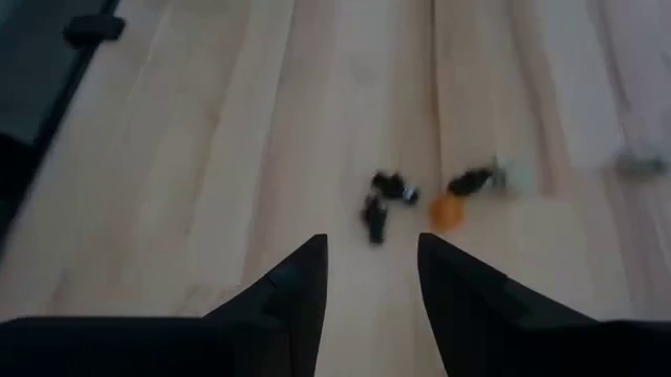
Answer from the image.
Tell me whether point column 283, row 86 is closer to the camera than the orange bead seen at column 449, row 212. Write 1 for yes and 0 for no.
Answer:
0
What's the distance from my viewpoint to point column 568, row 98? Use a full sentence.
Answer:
The camera sees point column 568, row 98 at a depth of 27.2 centimeters.
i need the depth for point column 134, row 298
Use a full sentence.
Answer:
The distance from the camera to point column 134, row 298 is 23.9 centimeters.
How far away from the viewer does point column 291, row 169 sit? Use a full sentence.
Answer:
The z-distance from the camera to point column 291, row 169 is 26.9 centimeters.
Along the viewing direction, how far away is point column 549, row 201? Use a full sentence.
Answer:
From the lens, point column 549, row 201 is about 24.0 centimeters away.
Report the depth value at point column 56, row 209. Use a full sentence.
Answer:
Point column 56, row 209 is at a depth of 27.2 centimeters.
